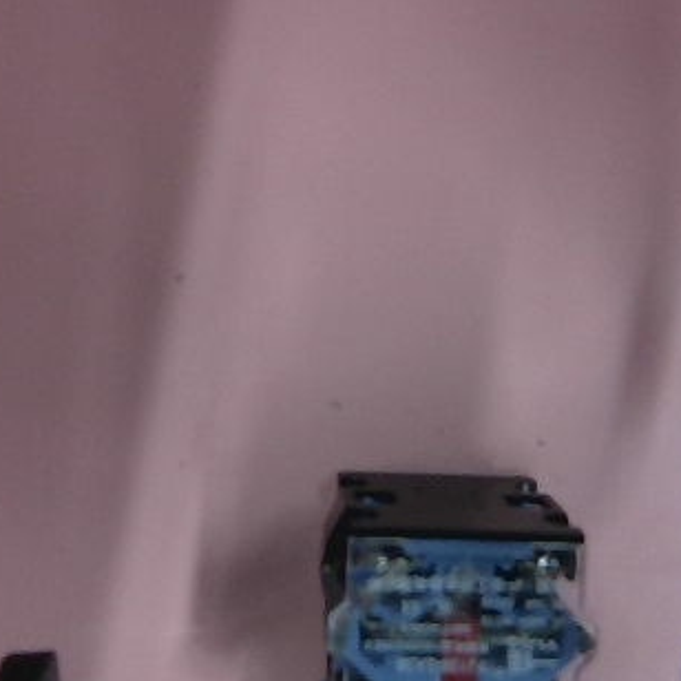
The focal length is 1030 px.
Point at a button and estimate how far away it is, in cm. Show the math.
Position in the image: (461, 653)
Endpoints: (326, 648), (593, 648)
Apparent size = 593 − 326 = 267 px
Physical size ≈ 3.7 cm
Depth = focal length × physical size / apparent size = 1030 × 3.7 / 267 = 14.3 cm
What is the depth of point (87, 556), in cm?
16.9
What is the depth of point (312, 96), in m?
0.159
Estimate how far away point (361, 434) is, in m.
0.167
